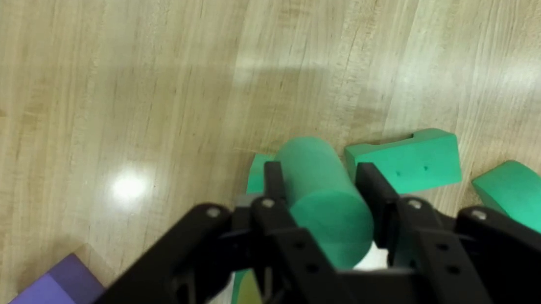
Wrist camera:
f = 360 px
Question: Give me the range from the camera to the green cylinder block near 326,209. [centimeters]
Answer: 13.9cm

Question: Give me the range from the camera to the point at 204,176. [centimeters]
Answer: 32.1cm

Question: Give me the range from the camera to the point at 351,192. [centimeters]
Answer: 14.0cm

Question: Give me the range from the camera to the point at 173,219. [centimeters]
Answer: 32.9cm

Question: Give me the range from the camera to the point at 539,39. [centimeters]
Answer: 29.1cm

Question: Give me the range from the camera to the point at 407,125. [centimeters]
Answer: 30.5cm

